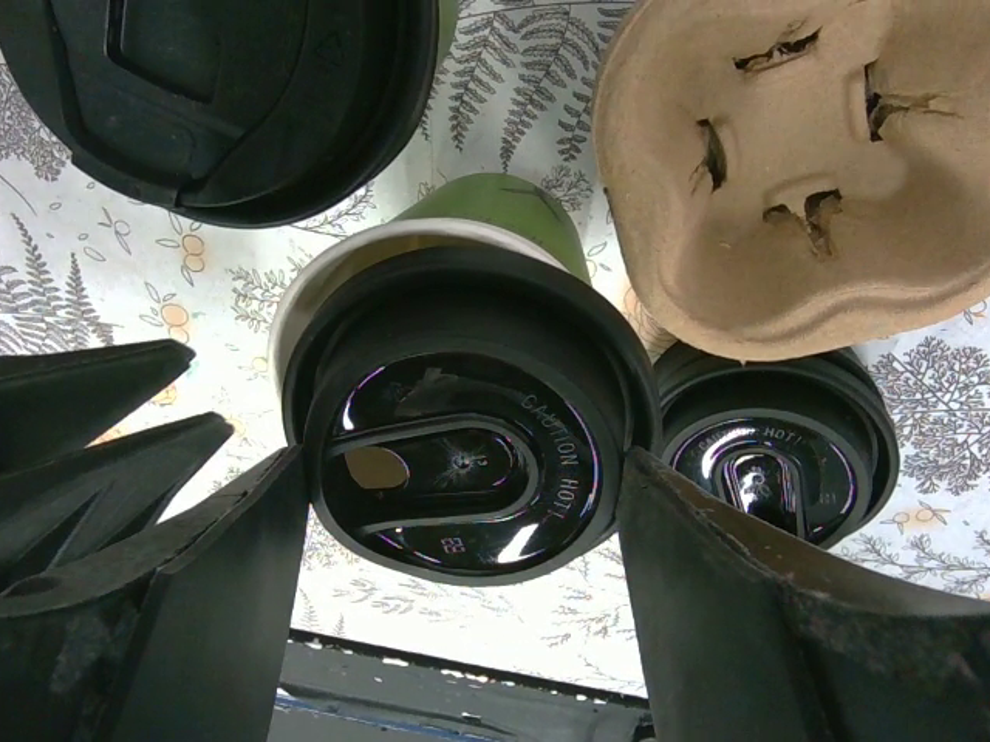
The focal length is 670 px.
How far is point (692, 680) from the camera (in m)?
0.094
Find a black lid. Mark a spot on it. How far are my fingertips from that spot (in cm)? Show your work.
Where the fingertips would meet: pixel (462, 461), depth ≈ 14.9 cm
Black lid: pixel (229, 107), depth ≈ 12.4 cm
Forward = object depth − fingertip depth = 12.4 − 14.9 = -2.5 cm
Right of the fingertips ≈ -4.3 cm
Down from the fingertips ≈ -6.9 cm
Total distance = √(forward² + right² + down²) = √((-2.5)² + (-4.3)² + (-6.9)²) = 8.5 cm
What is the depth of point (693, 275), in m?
0.194
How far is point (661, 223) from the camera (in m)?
0.176
